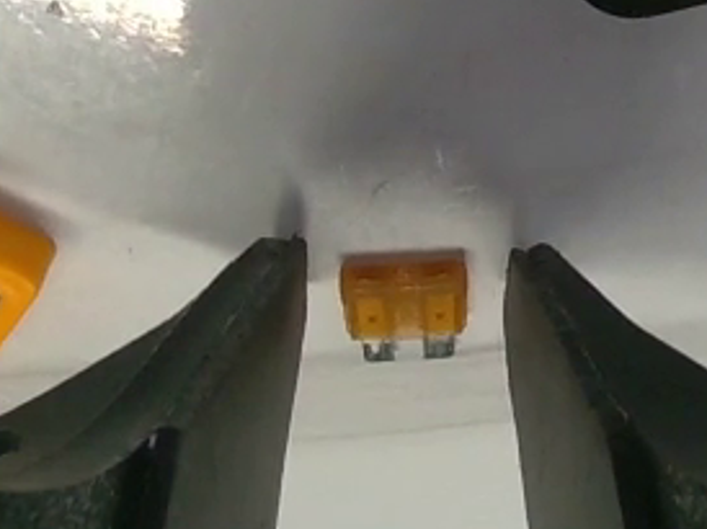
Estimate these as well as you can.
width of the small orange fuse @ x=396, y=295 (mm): 18
